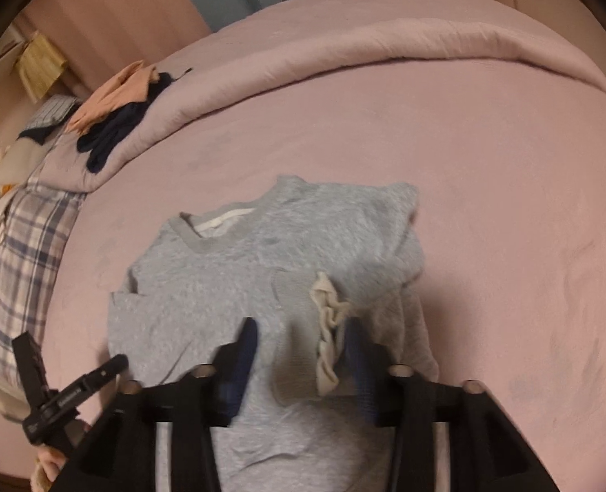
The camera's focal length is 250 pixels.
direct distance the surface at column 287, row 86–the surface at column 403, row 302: 408mm
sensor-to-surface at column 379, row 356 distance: 85mm
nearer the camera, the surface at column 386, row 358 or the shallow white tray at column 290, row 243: no shallow white tray visible
